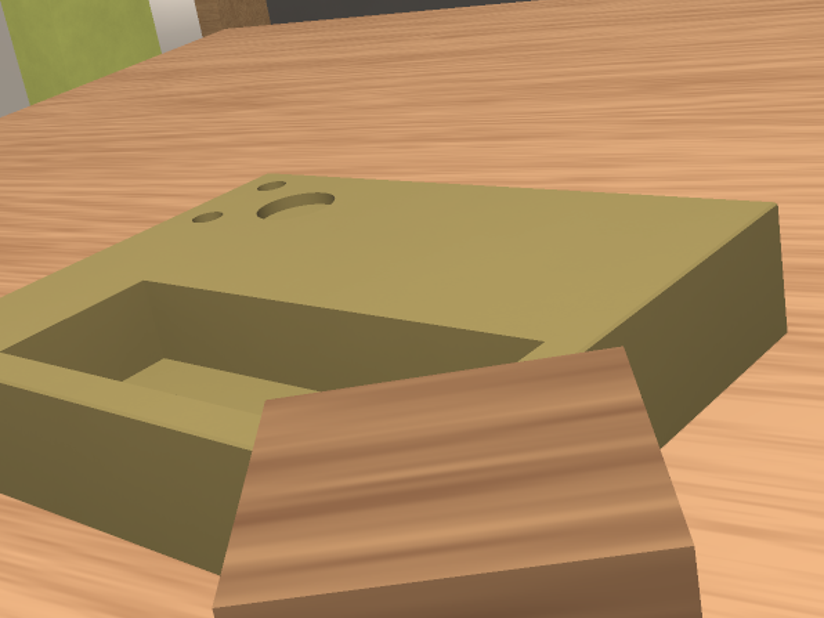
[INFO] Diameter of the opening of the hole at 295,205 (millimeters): 20
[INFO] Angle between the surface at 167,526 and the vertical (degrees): 0
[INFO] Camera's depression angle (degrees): 21
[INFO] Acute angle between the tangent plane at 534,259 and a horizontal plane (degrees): 0
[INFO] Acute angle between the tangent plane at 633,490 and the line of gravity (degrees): 90
